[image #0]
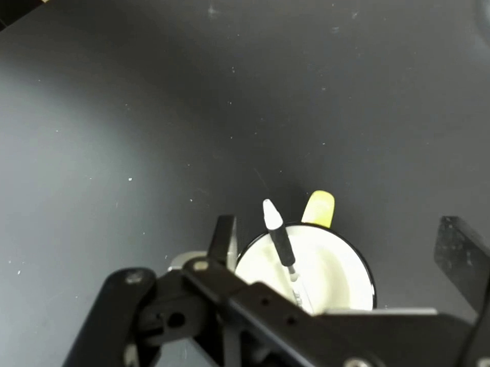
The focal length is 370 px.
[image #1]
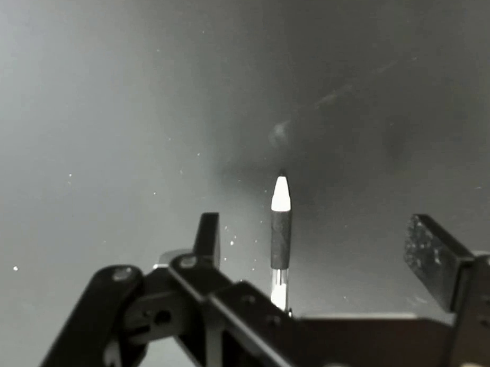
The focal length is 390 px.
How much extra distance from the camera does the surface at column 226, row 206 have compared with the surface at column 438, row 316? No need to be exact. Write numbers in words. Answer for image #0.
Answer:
Two hundred forty-nine millimetres
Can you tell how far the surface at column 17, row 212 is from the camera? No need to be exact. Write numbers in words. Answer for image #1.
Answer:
Two hundred forty-nine millimetres
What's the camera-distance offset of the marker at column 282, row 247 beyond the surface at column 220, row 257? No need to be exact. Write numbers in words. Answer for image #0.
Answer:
One hundred sixteen millimetres
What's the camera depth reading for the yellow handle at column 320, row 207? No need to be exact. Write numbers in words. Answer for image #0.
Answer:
Two hundred seventy-one millimetres
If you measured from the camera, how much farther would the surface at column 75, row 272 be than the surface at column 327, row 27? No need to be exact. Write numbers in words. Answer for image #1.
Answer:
Thirty-four millimetres
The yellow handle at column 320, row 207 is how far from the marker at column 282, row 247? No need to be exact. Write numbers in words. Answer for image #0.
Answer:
Forty-nine millimetres
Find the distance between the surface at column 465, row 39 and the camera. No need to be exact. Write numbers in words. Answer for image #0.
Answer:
Three hundred seventy-five millimetres
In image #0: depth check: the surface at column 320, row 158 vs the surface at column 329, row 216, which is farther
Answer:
The surface at column 320, row 158
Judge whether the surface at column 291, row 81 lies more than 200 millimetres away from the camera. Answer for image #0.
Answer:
Yes
